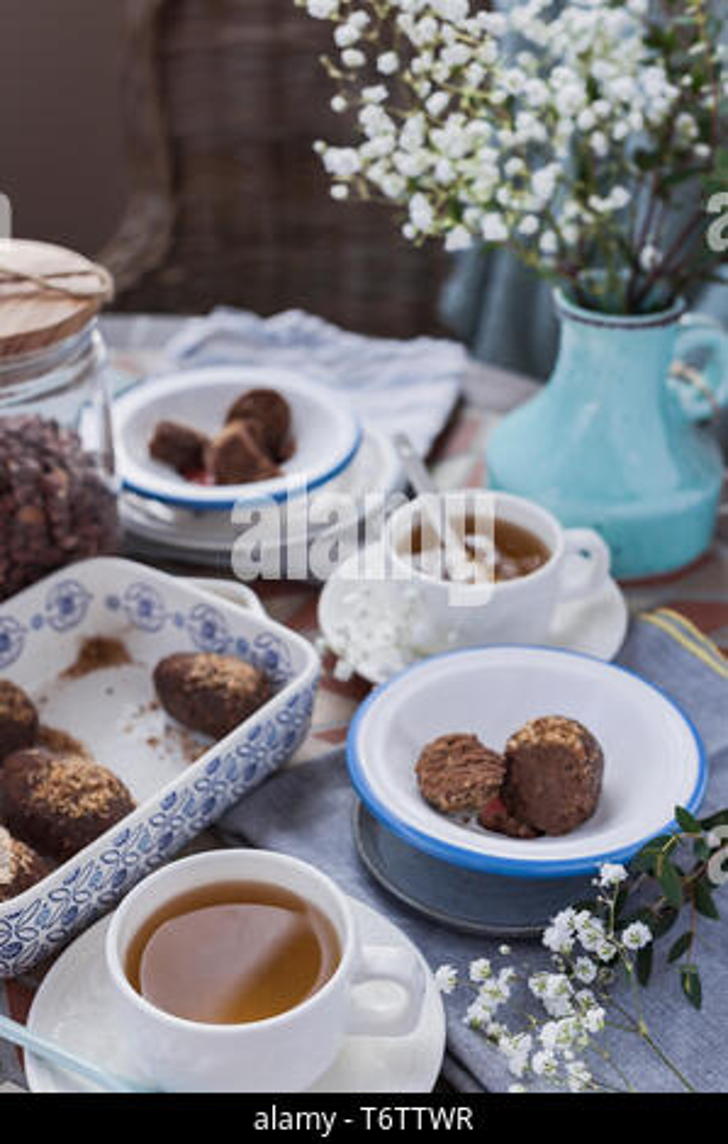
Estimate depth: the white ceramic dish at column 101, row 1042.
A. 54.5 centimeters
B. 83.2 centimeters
B. 83.2 centimeters
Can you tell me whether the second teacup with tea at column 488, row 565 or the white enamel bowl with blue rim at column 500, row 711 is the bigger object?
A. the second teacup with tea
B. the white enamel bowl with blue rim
B. the white enamel bowl with blue rim
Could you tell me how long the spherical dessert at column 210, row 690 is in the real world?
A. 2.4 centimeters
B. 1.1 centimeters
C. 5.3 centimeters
C. 5.3 centimeters
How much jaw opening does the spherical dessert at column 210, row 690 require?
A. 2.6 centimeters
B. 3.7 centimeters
B. 3.7 centimeters
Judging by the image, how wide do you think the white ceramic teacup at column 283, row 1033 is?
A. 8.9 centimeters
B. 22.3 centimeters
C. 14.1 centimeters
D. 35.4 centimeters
A. 8.9 centimeters
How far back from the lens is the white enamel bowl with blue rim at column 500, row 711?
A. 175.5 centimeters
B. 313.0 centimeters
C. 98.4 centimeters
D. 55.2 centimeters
C. 98.4 centimeters
